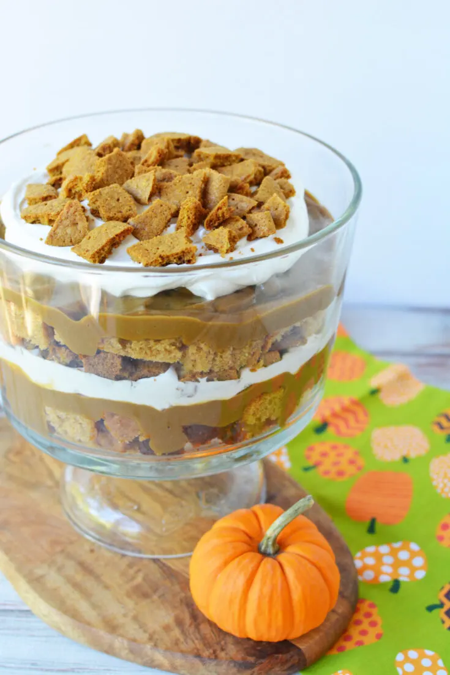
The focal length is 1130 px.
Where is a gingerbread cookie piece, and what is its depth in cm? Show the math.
Location: (102, 241)
Edges: (79, 255), (128, 224)
Span in the image = sqrt((128 - 79)^2 + (255 - 224)^2) = 58 px
Real span: about 3.0 cm
Depth = focal length * real span / span in the image = 1130 * 3.0 / 58 = 58.4 cm
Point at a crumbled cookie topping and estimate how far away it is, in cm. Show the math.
Location: (163, 194)
Edges: (27, 197), (293, 194)
Span in the image = sqrt((293 - 27)^2 + (197 - 194)^2) = 266 px
Real span: about 14.9 cm
Depth = focal length * real span / span in the image = 1130 * 14.9 / 266 = 63.3 cm
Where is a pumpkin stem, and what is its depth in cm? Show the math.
Location: (281, 524)
Edges: (260, 552), (308, 495)
Span in the image = sqrt((308 - 260)^2 + (552 - 495)^2) = 75 px
Real span: about 4.2 cm
Depth = focal length * real span / span in the image = 1130 * 4.2 / 75 = 63.3 cm
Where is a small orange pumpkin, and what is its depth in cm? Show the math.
Location: (265, 573)
Edges: (189, 571), (338, 573)
Span in the image = sqrt((338 - 189)^2 + (573 - 571)^2) = 149 px
Real span: about 8.3 cm
Depth = focal length * real span / span in the image = 1130 * 8.3 / 149 = 62.9 cm
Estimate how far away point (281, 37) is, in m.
0.890
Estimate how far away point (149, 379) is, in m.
0.588
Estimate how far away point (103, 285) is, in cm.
56.3
